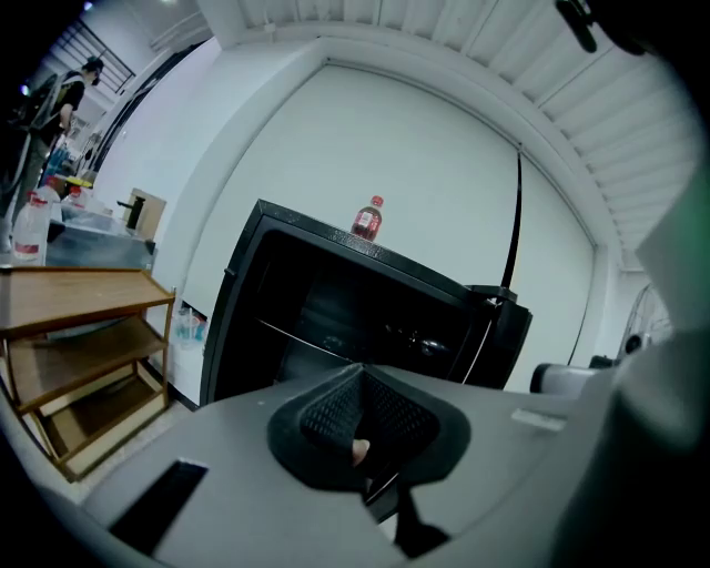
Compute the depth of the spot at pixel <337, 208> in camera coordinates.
Looks like 76.9 centimetres.
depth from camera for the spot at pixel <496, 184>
About 82.0 centimetres.
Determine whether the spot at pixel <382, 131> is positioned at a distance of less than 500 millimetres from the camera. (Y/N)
N
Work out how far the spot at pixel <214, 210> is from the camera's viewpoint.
It's about 72.2 centimetres away.
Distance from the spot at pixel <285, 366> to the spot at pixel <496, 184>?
I'd say 151.5 centimetres.
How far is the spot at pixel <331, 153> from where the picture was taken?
It's 76.8 centimetres away.
